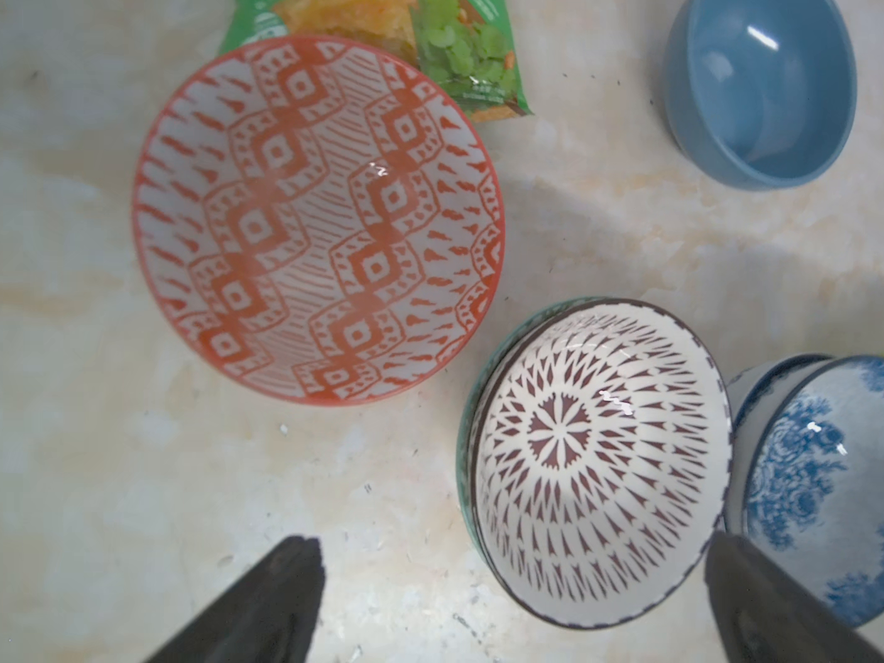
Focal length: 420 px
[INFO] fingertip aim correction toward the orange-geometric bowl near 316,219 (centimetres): 7.0 to the left, 4.0 up
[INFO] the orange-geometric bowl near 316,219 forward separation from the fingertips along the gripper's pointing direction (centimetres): 9.9
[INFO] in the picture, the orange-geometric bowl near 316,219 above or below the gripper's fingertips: above
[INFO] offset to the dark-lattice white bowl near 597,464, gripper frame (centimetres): 4.8 to the right, 6.6 down, 8.3 forward
